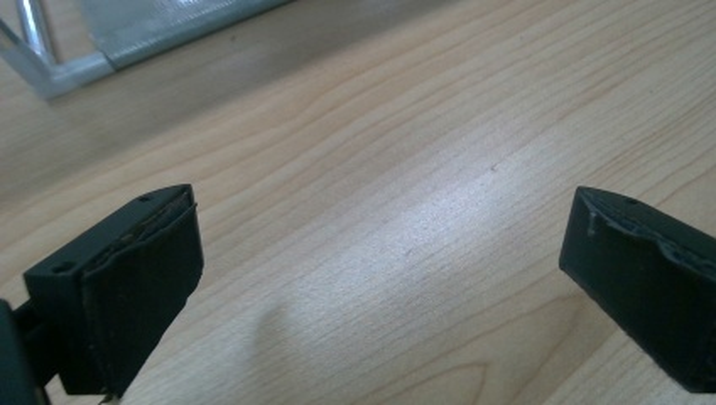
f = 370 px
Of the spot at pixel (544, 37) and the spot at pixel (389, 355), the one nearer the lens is the spot at pixel (389, 355).
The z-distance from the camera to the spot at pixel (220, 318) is 123 mm.
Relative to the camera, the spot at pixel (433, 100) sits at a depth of 166 mm.
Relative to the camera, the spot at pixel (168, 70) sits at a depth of 185 mm.
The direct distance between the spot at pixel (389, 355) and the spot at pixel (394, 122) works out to 95 mm.
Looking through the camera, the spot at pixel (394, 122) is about 161 mm away.
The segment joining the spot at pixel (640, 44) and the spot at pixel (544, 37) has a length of 45 mm.
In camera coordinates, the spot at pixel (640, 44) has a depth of 178 mm.
